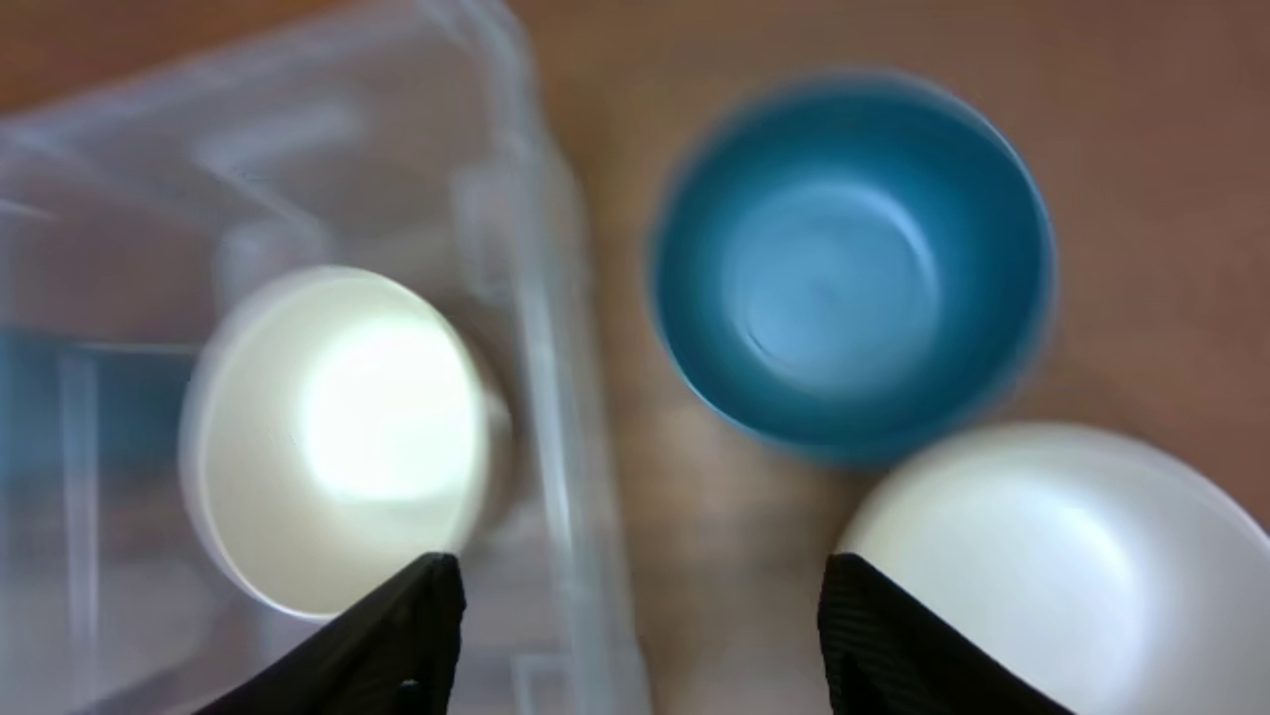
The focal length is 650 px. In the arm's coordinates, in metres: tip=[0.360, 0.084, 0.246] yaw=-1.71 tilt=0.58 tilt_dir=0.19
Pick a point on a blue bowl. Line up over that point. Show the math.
Blue bowl: at (854, 245)
Spot straight below the gripper: (732, 478)
Error right in the image ≈ 0.065 m
Error up in the image ≈ 0.121 m
Image right, in the arm's axes = (cos(yaw), sin(yaw)) = (cos(-1.71), sin(-1.71)) = (-0.139, -0.990)
Image up, in the arm's axes = (-sin(yaw), cos(yaw)) = (0.990, -0.139)
Move = error right × image right + error up × image up = 0.065 × (-0.139, -0.990) + 0.121 × (0.990, -0.139) = (0.111, -0.081) m
Target = tip + move = (0.360, 0.084) + (0.111, -0.081) = (0.471, 0.003) m
Length of the move = √(0.111² + (-0.081)²) = 0.137 m
Already lined up (within 0.02 m)? 0.137 ≥ 0.02, so no
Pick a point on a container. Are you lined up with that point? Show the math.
Container: at (338, 145)
Spot straight below the gripper: (732, 478)
Error right in the image ≈ -0.194 m
Error up in the image ≈ 0.170 m
Image right, in the arm's axes = (cos(yaw), sin(yaw)) = (cos(-1.71), sin(-1.71)) = (-0.139, -0.990)
Image up, in the arm's axes = (-sin(yaw), cos(yaw)) = (0.990, -0.139)
Move = error right × image right + error up × image up = -0.194 × (-0.139, -0.990) + 0.170 × (0.990, -0.139) = (0.195, 0.168) m
Target = tip + move = (0.360, 0.084) + (0.195, 0.168) = (0.555, 0.252) m
Length of the move = √(0.195² + 0.168²) = 0.257 m
Lined up (within 0.02 m)? 0.257 ≥ 0.02, so no
